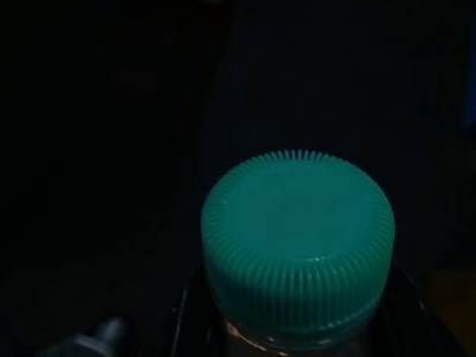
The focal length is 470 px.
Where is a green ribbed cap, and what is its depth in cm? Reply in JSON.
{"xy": [298, 227], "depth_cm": 6.9}
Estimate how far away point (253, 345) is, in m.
0.079
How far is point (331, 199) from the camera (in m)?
0.074
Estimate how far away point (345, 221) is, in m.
0.071
